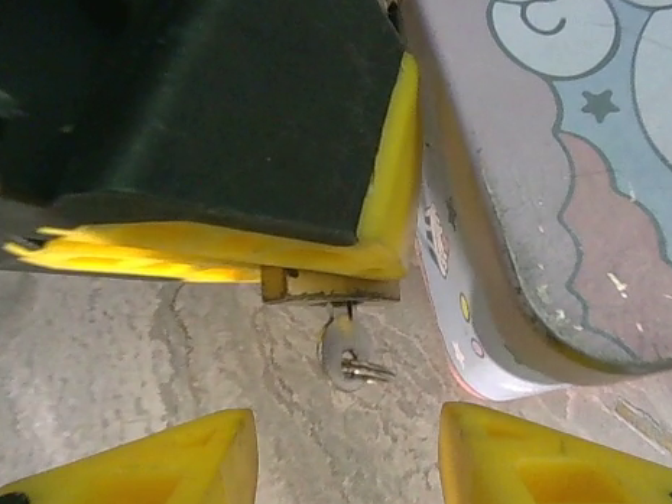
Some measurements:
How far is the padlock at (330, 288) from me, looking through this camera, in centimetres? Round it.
Roughly 11 cm from the viewpoint.

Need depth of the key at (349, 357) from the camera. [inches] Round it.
Approximately 6 in.

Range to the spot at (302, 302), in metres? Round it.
Close to 0.12 m.

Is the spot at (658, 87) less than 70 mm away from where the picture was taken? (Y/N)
N

